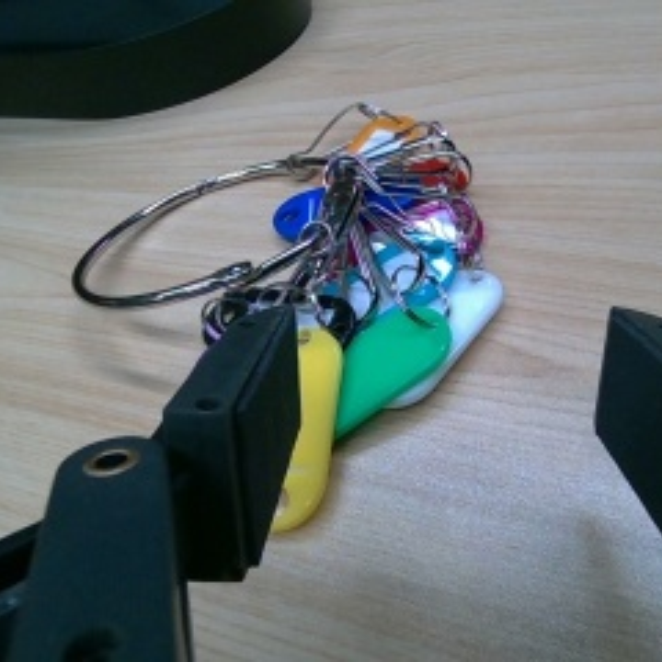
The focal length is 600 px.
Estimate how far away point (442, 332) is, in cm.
14.0
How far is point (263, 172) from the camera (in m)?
0.212
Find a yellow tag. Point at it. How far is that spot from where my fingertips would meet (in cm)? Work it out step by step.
Where the fingertips would meet: at (449, 365), depth ~ 11.2 cm
Yellow tag: at (318, 351), depth ~ 13.9 cm
Ahead = object depth - fingertip depth = 13.9 - 11.2 = 2.7 cm
Right of the fingertips ~ -2.8 cm
Down from the fingertips ~ -0.2 cm
Distance = sqrt(ahead**2 + right**2 + down**2) = sqrt(2.7**2 + (-2.8)**2 + (-0.2)**2) = 3.9 cm
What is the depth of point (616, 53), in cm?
23.1
